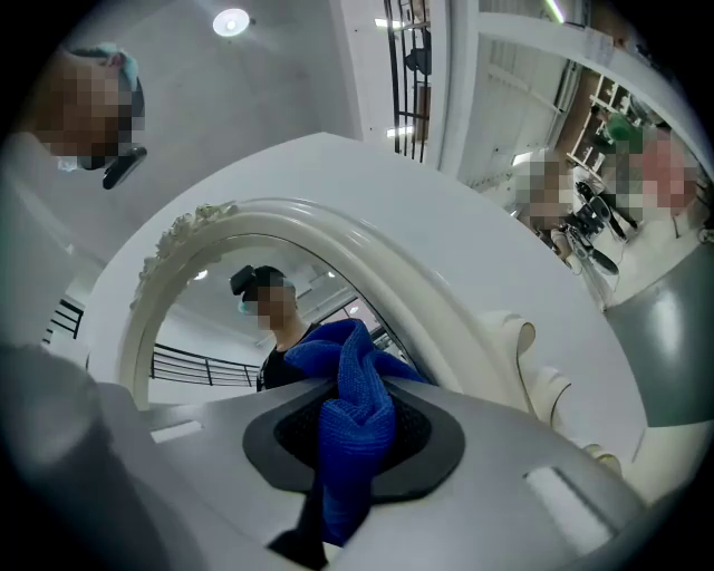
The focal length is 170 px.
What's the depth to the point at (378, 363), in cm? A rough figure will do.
~10 centimeters
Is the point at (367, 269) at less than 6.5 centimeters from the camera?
No
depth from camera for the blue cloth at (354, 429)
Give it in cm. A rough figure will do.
~6 centimeters
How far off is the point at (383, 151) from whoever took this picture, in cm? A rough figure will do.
~36 centimeters
